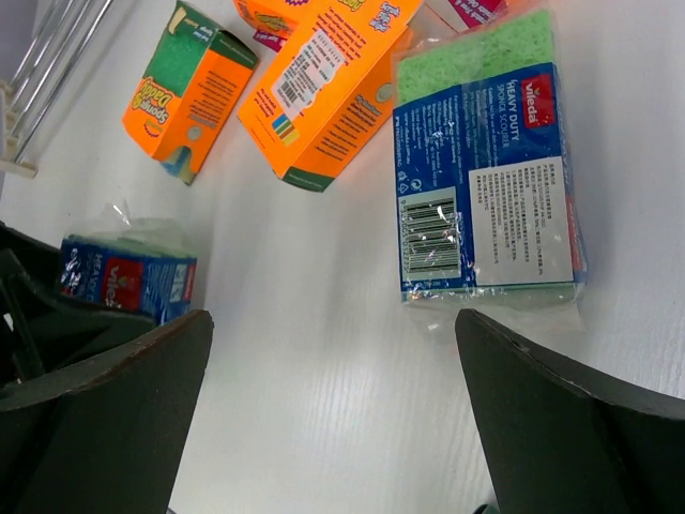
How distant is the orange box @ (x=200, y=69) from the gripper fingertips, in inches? 10 in
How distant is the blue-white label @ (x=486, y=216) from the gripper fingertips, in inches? 3 in
